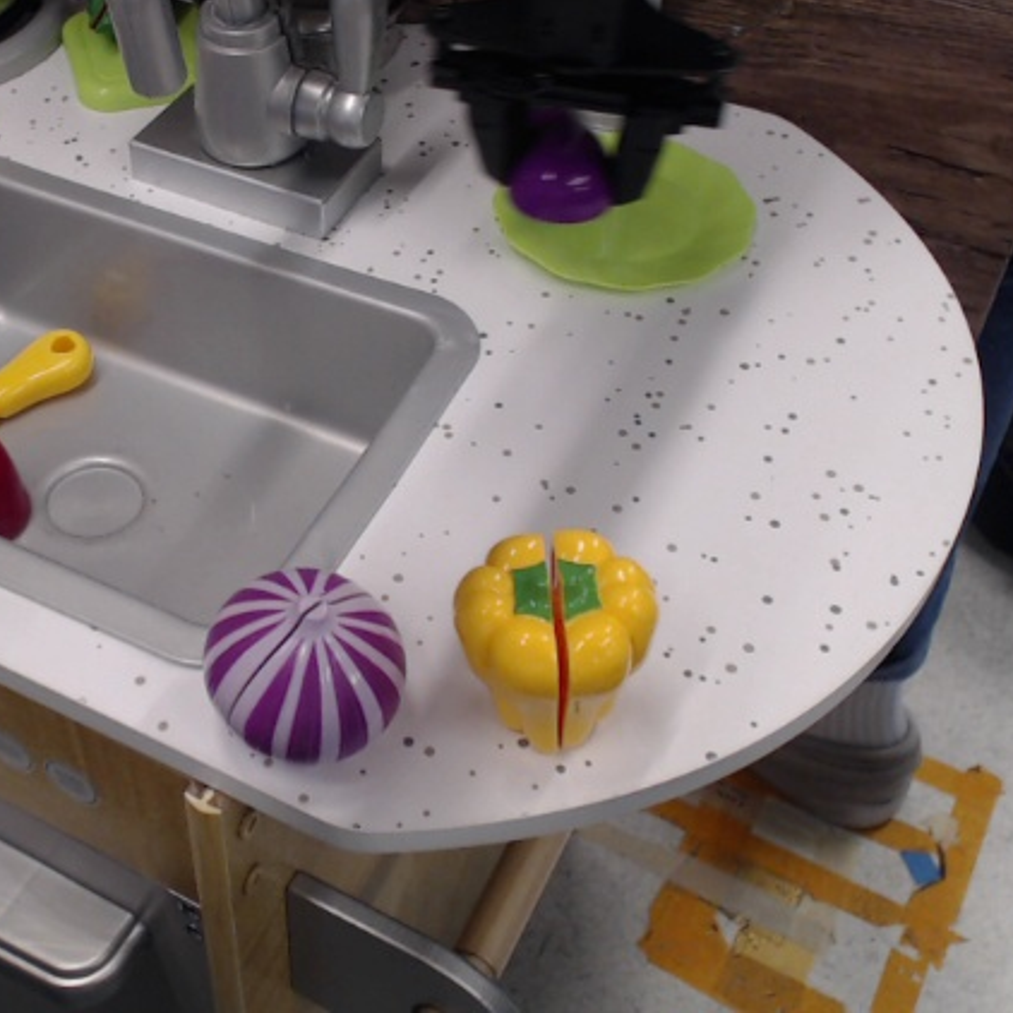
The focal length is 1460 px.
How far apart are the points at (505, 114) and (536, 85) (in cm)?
1.5
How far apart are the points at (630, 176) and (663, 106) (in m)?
0.04
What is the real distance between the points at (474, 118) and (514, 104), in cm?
2.5
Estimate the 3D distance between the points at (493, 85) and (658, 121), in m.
0.06
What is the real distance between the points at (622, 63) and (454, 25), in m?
0.06
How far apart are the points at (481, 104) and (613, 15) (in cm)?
6.1
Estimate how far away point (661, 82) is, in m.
0.48
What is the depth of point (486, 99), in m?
0.50
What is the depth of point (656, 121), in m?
0.48
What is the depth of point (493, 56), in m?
0.50
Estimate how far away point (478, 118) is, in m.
0.51
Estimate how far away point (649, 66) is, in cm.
47.2
